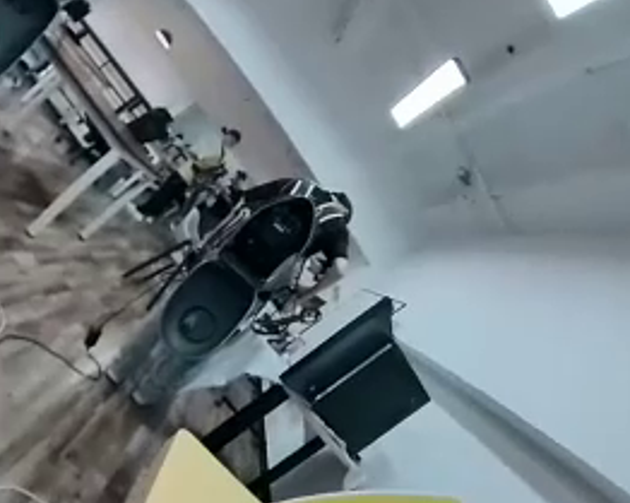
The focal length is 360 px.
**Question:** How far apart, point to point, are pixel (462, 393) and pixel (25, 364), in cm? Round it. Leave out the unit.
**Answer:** 217

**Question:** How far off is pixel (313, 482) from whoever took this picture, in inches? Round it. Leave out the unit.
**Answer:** 73

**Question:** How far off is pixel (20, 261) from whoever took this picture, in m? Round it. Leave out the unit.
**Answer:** 1.60

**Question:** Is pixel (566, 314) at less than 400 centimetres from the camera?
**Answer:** yes

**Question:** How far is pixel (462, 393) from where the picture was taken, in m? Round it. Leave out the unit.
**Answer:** 1.90

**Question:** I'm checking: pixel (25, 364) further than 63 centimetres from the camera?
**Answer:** yes

